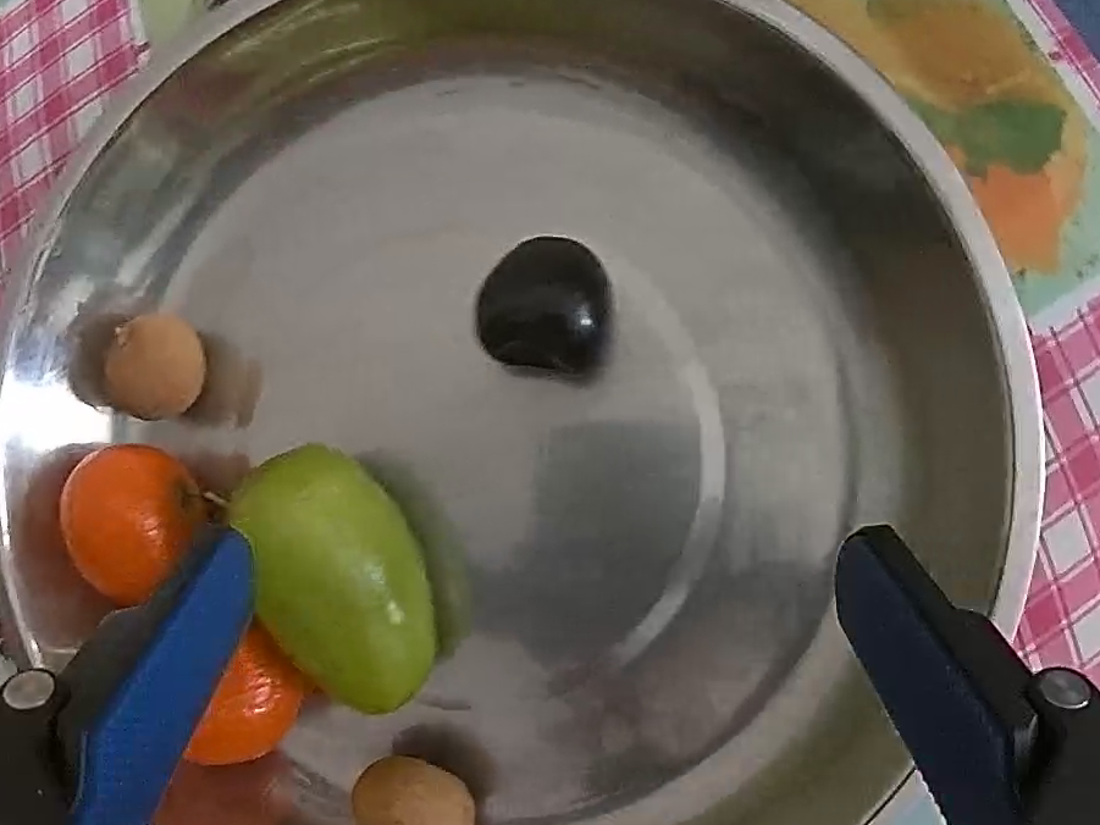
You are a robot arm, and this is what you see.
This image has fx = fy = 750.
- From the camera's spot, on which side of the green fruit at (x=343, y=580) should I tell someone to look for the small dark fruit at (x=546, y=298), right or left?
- right
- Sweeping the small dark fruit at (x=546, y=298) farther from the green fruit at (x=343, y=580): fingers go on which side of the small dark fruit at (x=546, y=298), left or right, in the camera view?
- left
